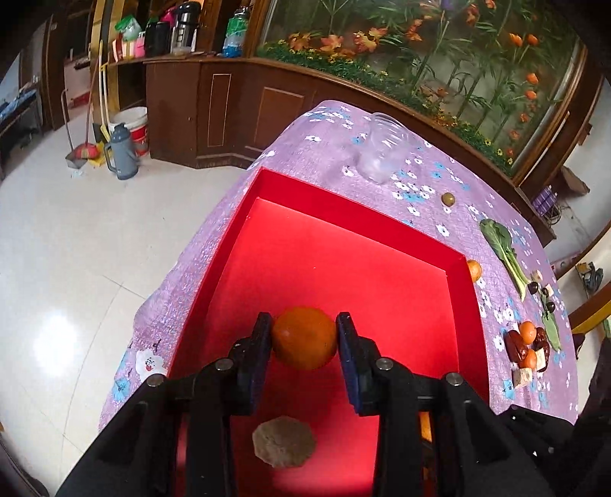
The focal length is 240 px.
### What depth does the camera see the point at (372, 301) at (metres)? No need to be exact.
0.19 m

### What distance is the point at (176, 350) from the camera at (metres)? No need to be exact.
0.09 m

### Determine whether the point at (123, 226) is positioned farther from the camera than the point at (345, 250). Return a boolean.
True

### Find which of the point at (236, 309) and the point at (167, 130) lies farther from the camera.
The point at (167, 130)

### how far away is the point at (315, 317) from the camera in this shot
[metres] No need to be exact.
0.11 m

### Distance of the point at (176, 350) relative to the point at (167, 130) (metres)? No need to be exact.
1.57 m

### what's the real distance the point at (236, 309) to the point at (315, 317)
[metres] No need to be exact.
0.06 m

